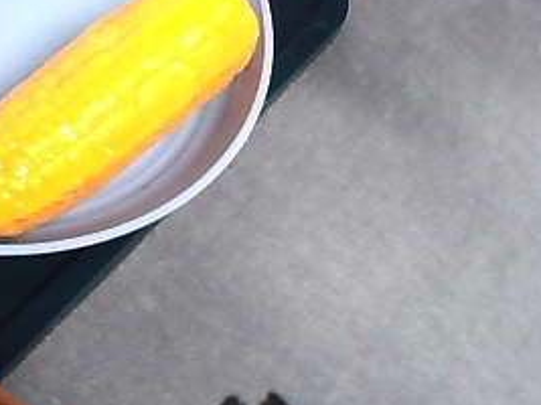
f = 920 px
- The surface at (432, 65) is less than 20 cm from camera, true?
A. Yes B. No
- B
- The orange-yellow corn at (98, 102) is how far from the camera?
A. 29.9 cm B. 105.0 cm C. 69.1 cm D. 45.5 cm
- A
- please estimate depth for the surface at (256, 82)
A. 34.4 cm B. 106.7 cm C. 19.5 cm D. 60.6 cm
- A
